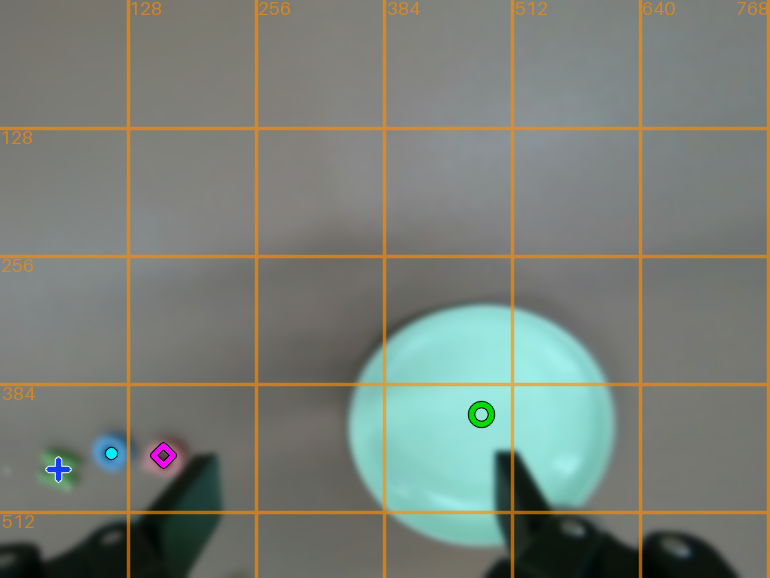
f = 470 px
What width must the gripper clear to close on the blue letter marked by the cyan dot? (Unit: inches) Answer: 1.3 inches.
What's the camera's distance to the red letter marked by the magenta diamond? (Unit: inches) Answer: 16.1 inches.
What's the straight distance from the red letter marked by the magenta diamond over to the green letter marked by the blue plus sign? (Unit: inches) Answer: 3.7 inches.
